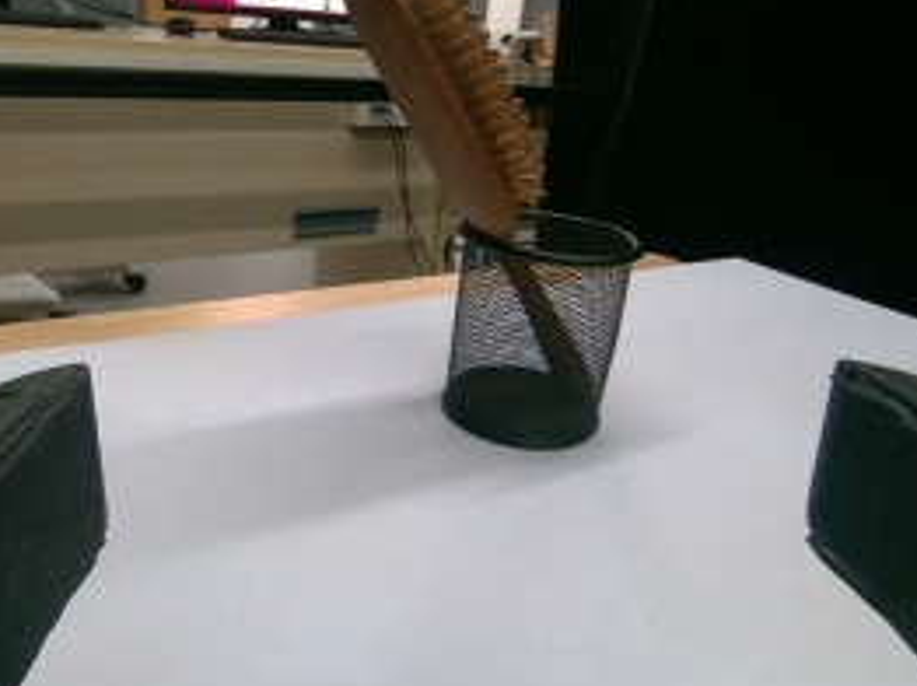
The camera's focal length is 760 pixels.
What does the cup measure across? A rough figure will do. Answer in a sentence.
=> For the cup, the width is 75 millimetres.
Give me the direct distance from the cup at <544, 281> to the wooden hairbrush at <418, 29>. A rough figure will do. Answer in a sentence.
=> The distance from the cup at <544, 281> to the wooden hairbrush at <418, 29> is 121 millimetres.
